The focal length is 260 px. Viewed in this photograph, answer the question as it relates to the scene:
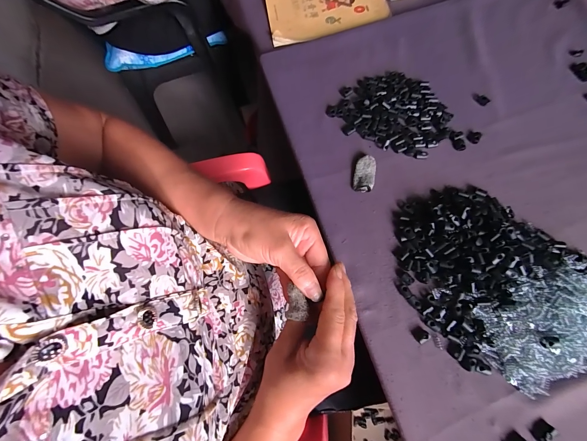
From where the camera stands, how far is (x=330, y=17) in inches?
18.59

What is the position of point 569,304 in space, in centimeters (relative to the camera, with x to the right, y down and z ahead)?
(29.4, 8.9, 28.0)

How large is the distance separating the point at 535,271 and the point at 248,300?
32.6 cm

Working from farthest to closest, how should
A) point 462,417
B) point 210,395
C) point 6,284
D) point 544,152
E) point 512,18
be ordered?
point 512,18
point 544,152
point 462,417
point 210,395
point 6,284

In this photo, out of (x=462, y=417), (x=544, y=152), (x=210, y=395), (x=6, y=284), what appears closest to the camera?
(x=6, y=284)

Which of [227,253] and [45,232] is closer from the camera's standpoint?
[45,232]

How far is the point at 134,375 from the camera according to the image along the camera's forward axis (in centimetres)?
16.5

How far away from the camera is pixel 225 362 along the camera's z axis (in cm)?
24.1

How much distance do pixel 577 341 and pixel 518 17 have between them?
19.39 inches

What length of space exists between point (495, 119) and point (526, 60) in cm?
12.9

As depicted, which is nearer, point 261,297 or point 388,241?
point 261,297

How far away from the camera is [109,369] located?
15.9 cm

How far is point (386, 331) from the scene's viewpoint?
30.5 centimetres

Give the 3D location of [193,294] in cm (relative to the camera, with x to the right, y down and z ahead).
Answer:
(-8.2, 6.0, 21.4)

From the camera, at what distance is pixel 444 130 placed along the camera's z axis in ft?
1.223

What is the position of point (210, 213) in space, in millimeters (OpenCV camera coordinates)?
(-80, -7, 254)

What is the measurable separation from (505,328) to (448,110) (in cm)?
29.1

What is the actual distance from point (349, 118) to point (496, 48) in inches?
10.51

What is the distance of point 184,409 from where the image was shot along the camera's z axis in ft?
0.562

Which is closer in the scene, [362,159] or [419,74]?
[362,159]

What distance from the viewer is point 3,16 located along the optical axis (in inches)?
34.34

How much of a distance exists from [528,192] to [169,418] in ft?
1.496

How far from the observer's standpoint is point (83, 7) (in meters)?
0.571
